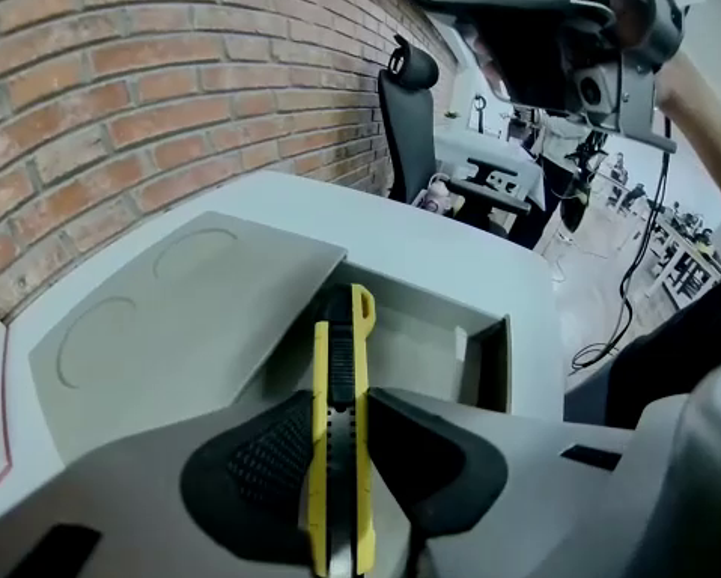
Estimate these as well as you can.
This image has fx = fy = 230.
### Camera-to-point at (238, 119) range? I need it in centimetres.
34.9

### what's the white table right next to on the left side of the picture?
a brick wall

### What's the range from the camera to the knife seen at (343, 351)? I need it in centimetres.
10.7

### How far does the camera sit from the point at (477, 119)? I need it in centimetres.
214.0

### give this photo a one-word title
grip

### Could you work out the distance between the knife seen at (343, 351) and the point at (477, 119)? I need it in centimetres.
316.1

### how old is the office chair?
can't tell from the photo

